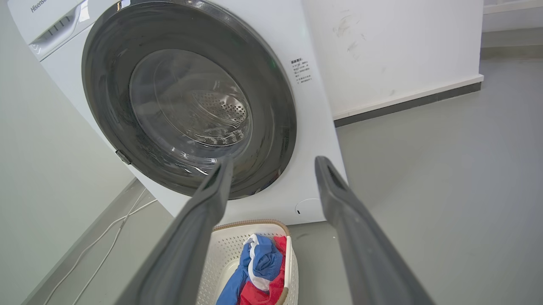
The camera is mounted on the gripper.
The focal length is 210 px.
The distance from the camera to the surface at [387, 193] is 0.690 m.
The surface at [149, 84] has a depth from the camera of 0.486 m.
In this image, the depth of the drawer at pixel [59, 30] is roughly 0.410 m.
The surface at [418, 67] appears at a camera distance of 0.889 m.
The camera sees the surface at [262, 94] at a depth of 0.404 m.
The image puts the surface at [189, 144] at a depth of 0.605 m.
